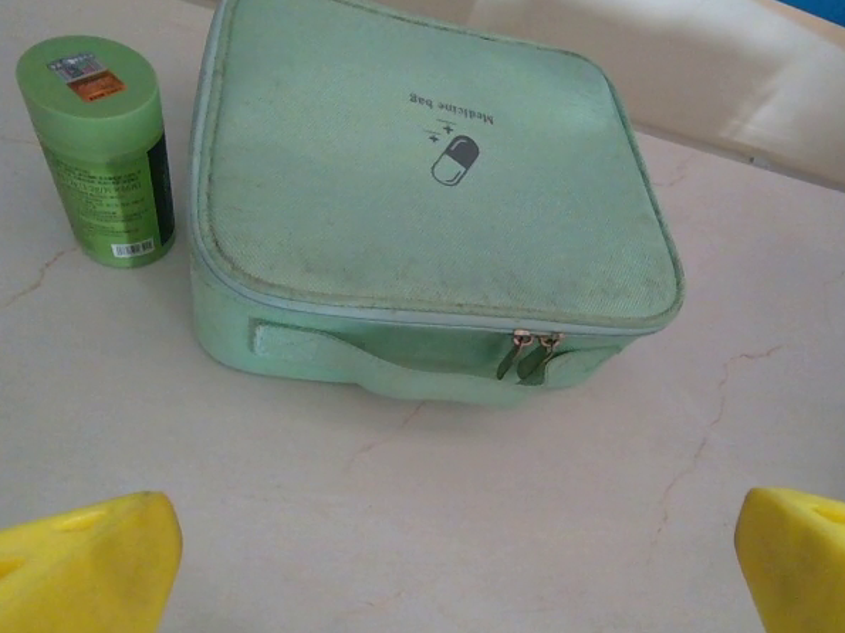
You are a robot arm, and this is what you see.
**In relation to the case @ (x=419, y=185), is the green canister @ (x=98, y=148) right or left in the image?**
left

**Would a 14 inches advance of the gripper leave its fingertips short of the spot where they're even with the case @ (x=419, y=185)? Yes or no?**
no

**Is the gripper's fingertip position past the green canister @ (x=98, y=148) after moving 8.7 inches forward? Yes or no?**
yes

